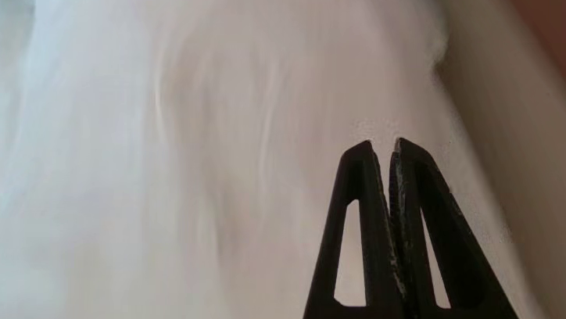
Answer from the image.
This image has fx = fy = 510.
### What's the z-distance of the surface at (x=193, y=6) from the camera?
[A] 26.7 centimetres
[B] 16.3 centimetres
[C] 10.0 centimetres
[D] 43.7 centimetres
[D] 43.7 centimetres

### If I'm looking through this camera, how far away is the surface at (x=167, y=80)?
[A] 322.1 centimetres
[B] 39.2 centimetres
[C] 79.2 centimetres
[D] 159.7 centimetres
[B] 39.2 centimetres

### I'm trying to tell which is farther from the camera, the surface at (x=27, y=267) or the surface at (x=285, y=238).
[A] the surface at (x=27, y=267)
[B] the surface at (x=285, y=238)
[A] the surface at (x=27, y=267)

### What is the distance between the camera and the surface at (x=209, y=78)?
[A] 38.7 centimetres
[B] 24.0 centimetres
[A] 38.7 centimetres

### Estimate depth: the surface at (x=175, y=14).
[A] 69.5 centimetres
[B] 111.4 centimetres
[C] 43.3 centimetres
[C] 43.3 centimetres

